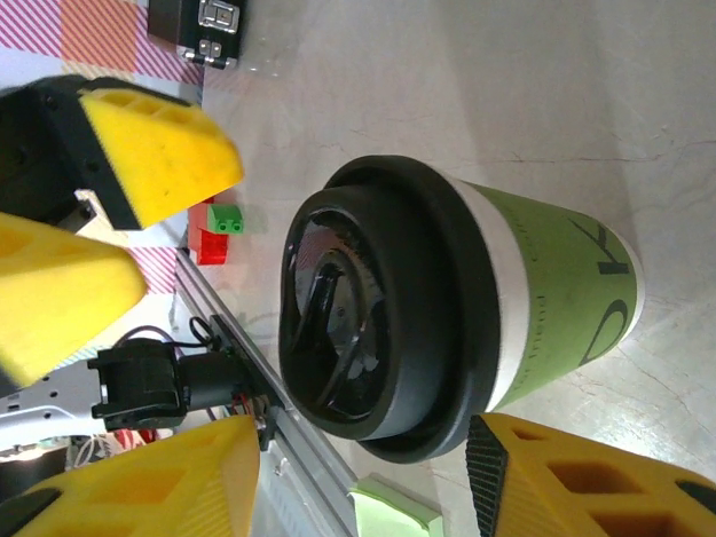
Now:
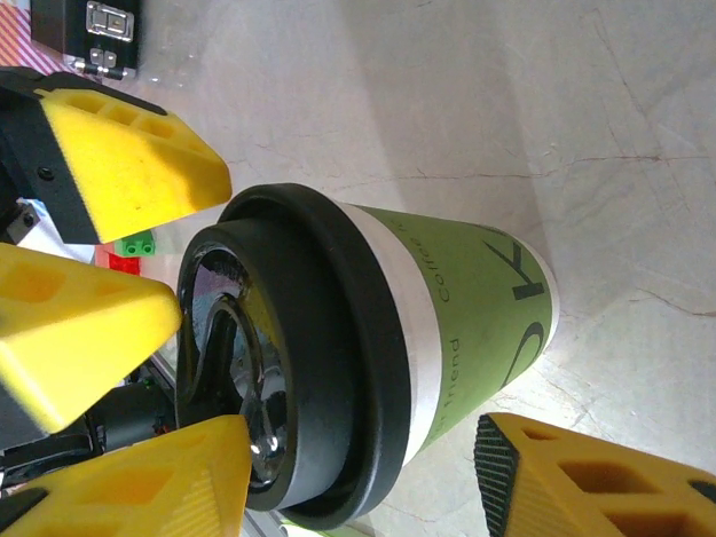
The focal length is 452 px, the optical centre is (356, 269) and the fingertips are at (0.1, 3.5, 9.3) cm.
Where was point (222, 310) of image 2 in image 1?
[330, 264]
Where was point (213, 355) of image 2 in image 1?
[315, 307]
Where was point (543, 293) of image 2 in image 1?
[628, 274]
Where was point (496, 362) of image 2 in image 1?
[579, 328]
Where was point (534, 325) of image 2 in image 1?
[617, 302]
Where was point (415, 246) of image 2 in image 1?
[508, 212]
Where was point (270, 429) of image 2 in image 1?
[373, 364]
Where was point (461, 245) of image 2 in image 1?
[548, 218]
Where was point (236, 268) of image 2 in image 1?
[346, 226]
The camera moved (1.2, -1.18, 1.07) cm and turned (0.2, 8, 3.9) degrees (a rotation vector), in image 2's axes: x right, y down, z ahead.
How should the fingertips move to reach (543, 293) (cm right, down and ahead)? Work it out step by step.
Match in image 1: (628, 274)
Lens distortion: small
With the camera's turn undone = (628, 274) rotated by (-0.2, -8, -3.9) degrees = (548, 260)
Parallax in y = 260 - 293 = -33 px
Pixels from centre = 260 - 269 = -9 px
Depth = (focal length * move down - pixels from centre * move ahead) / parallax = (452 * (-1.18) - (-9) * 1.07) / (-33) = (-533.36 - (-9.63)) / (-33) = -523.73 / (-33) = 15.9 cm
Right of the camera = (x - centre x) * depth / focal length = (543 - 356) * 15.9 / 452 = 6.6 cm
Down from the camera = (y - centre y) * depth / focal length = (293 - 269) * 15.9 / 452 = 0.8 cm
Offset = (right, down, depth) - fingertips = (6.6, 0.8, 15.9) - (0.1, 3.5, 9.3) = (6.5, -2.7, 6.6) cm
Between the fingers? no
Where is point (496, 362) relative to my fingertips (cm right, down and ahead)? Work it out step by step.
Match in image 1: (579, 328)
Lens distortion: small
With the camera's turn undone = (579, 328) rotated by (-0.2, -8, -3.9) degrees = (509, 314)
Parallax in y = 314 - 362 = -48 px
Pixels from centre = 314 - 269 = 45 px
Depth = (focal length * move down - pixels from centre * move ahead) / parallax = (452 * (-1.18) - 45 * 1.07) / (-48) = (-533.36 - 48.15) / (-48) = -581.51 / (-48) = 12.1 cm
Right of the camera = (x - centre x) * depth / focal length = (496 - 356) * 12.1 / 452 = 3.7 cm
Down from the camera = (y - centre y) * depth / focal length = (362 - 269) * 12.1 / 452 = 2.5 cm
Offset = (right, down, depth) - fingertips = (3.7, 2.5, 12.1) - (0.1, 3.5, 9.3) = (3.6, -1.0, 2.8) cm
Between the fingers? no
